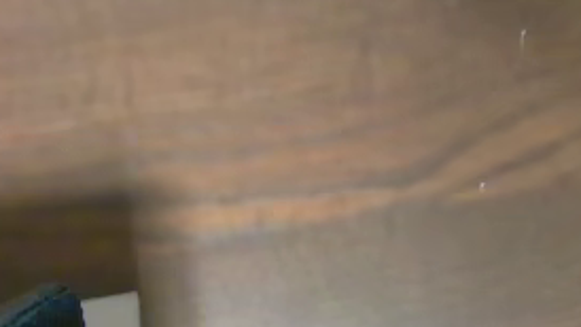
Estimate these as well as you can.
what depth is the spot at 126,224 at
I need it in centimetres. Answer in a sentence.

The distance between the lens and the spot at 126,224 is 40.5 centimetres.

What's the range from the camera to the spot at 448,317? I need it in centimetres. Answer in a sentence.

The range from the camera to the spot at 448,317 is 37.6 centimetres.

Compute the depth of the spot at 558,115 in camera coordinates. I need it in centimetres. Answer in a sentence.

Seen from the camera, the spot at 558,115 lies at a depth of 38.1 centimetres.

